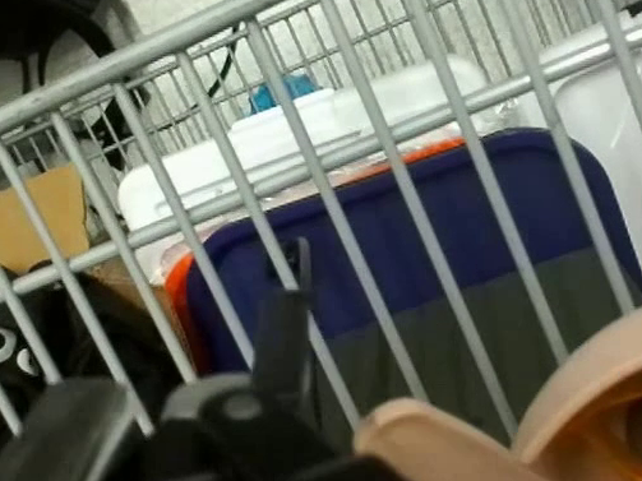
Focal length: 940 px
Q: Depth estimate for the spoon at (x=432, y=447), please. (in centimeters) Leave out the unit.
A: 17.1
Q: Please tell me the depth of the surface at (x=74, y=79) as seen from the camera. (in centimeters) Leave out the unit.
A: 24.2
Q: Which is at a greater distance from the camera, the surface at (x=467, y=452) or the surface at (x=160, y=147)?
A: surface at (x=160, y=147)
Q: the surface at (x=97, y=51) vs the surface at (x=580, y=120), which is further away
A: surface at (x=97, y=51)
